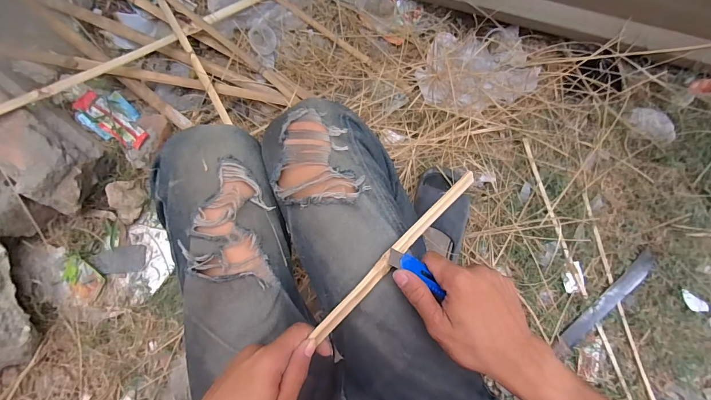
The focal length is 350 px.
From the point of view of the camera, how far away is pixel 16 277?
727 mm

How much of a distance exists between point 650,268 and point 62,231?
1.29 meters

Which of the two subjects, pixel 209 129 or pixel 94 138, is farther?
pixel 94 138

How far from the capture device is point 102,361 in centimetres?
73.9

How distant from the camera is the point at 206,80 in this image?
78.5 cm

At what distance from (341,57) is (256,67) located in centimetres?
21.4

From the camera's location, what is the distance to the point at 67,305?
765mm

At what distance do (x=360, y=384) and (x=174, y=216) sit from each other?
0.964 feet

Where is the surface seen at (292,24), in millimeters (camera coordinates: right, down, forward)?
(-164, -454, 901)

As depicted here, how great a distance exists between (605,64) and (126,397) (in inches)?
51.55

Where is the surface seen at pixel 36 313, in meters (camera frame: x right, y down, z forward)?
(-0.669, 0.237, 0.729)

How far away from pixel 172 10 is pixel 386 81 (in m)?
0.57

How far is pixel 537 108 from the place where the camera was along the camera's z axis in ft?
2.77

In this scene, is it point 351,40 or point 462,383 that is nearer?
point 462,383

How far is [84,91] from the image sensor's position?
2.757 feet

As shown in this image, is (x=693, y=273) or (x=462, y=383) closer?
(x=462, y=383)

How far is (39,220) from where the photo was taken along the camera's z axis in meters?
0.73

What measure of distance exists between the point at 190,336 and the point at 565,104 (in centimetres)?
93.3

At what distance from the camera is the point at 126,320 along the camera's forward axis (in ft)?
2.47

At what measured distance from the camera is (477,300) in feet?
1.06

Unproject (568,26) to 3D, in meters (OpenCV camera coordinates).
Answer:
(0.502, -0.410, 0.819)
